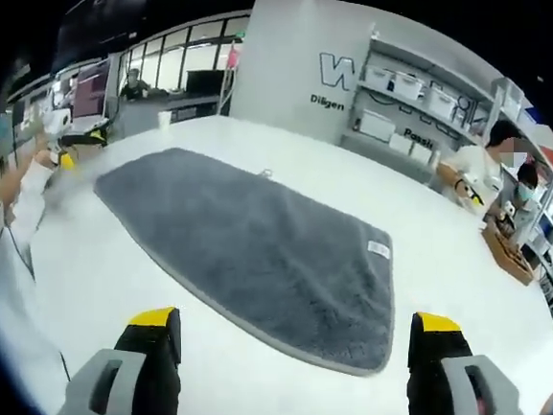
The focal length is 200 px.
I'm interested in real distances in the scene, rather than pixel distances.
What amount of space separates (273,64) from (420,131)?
2127 millimetres

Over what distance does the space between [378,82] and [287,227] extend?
209.6cm

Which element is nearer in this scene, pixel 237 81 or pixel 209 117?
pixel 209 117

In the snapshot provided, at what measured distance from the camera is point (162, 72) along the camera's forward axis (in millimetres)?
3552

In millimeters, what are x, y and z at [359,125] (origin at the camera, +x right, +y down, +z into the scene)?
(911, -938, 2003)

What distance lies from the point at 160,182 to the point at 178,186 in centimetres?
5.6

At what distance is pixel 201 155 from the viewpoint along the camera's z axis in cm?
58.5

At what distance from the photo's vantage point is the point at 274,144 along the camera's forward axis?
809 millimetres

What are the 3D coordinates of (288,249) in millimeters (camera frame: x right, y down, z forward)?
(19, 69, 326)

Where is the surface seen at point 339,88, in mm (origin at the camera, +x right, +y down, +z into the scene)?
(779, -1546, 2200)

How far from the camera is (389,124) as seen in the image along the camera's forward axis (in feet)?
6.01

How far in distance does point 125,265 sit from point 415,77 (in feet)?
7.65

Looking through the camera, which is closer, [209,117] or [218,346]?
[218,346]

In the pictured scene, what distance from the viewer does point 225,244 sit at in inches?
12.32

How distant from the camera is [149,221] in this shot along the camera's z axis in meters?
0.32

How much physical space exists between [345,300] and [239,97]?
3.06 meters

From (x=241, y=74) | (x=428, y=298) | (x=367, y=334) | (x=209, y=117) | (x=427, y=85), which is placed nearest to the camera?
(x=367, y=334)

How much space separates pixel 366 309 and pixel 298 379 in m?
0.14

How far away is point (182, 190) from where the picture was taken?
419 mm

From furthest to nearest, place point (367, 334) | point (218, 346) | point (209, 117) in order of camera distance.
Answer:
point (209, 117)
point (367, 334)
point (218, 346)

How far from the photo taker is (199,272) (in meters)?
0.26

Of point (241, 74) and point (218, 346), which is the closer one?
point (218, 346)

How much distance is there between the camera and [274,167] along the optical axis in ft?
2.02
